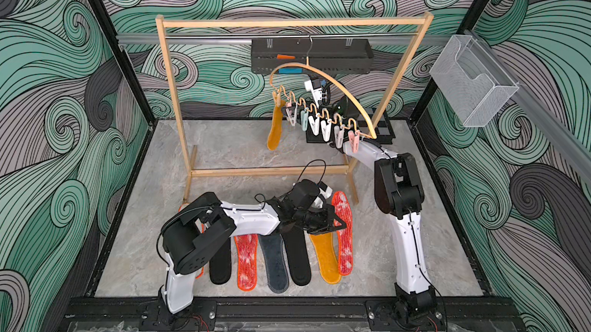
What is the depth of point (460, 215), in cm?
98.5
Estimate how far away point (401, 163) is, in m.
0.665
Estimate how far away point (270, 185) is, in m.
1.027
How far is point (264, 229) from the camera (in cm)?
62.5
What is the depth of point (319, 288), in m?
0.798
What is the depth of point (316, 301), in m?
0.781
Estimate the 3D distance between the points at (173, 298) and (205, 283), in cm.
23.3
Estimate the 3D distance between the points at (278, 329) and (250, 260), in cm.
19.3
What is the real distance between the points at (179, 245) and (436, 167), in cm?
105.4
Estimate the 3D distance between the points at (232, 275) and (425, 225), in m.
0.647
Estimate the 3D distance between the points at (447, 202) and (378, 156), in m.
0.574
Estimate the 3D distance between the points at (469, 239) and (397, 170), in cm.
52.6
